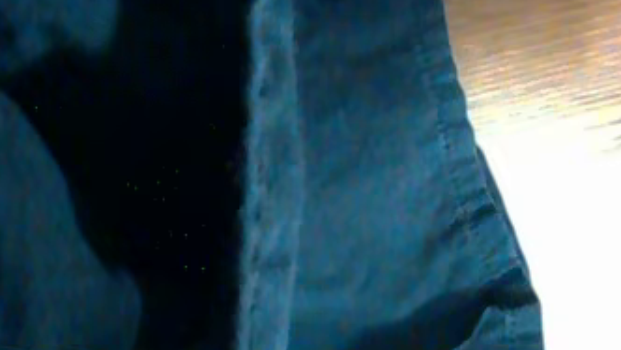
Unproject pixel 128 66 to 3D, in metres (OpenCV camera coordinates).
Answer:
(-0.058, -0.035, 0.188)

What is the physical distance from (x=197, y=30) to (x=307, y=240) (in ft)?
0.261

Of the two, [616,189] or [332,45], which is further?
[616,189]

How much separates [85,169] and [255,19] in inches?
2.86

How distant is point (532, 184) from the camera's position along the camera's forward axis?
0.808 ft

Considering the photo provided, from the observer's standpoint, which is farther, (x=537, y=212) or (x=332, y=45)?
(x=537, y=212)

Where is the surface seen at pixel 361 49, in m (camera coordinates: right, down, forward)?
(0.016, -0.042, 0.211)

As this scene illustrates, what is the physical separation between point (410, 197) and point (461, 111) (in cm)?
3.6

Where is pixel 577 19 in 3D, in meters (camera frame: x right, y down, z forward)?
(0.095, -0.056, 0.240)

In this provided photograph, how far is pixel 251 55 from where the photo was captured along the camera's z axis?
0.195 metres

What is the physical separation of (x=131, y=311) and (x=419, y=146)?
0.377 ft

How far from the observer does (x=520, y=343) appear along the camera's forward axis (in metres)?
0.247

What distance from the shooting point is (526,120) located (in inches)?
9.50

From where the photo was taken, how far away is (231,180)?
201 mm

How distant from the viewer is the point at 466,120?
23.0cm

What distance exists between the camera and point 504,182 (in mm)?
242

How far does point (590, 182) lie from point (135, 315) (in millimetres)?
180

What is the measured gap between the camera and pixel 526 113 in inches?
9.48

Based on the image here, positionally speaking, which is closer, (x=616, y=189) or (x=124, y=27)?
(x=124, y=27)

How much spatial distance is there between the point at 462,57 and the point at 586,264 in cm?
10.0

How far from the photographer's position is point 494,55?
23.3cm
